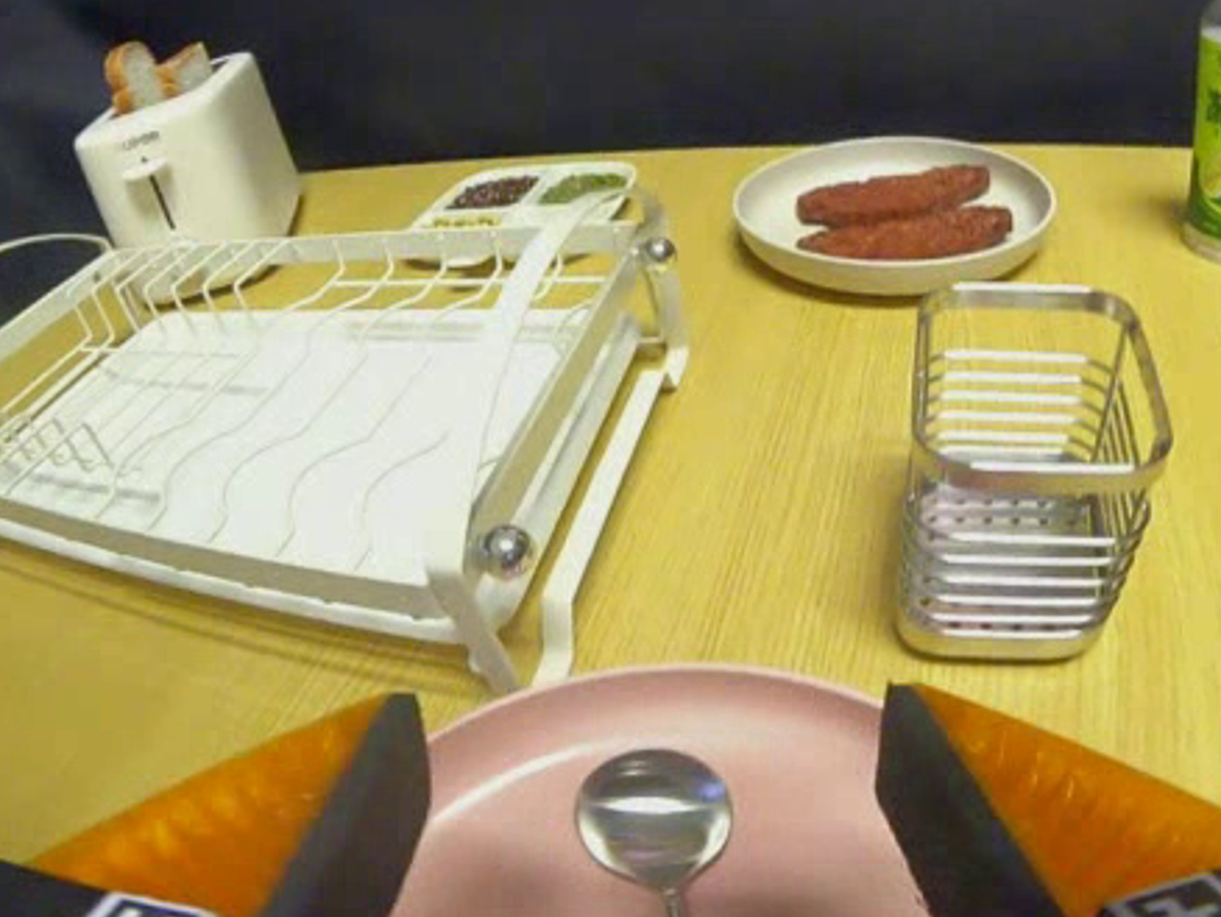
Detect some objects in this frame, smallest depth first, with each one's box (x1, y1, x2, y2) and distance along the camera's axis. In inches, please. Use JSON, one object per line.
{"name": "metal wire basket", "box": [898, 284, 1171, 661], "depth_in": 13.7}
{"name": "sausage", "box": [797, 203, 1015, 262], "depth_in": 19.6}
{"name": "white plate", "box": [733, 137, 1057, 295], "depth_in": 22.3}
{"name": "white toaster", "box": [75, 53, 301, 248], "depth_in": 22.4}

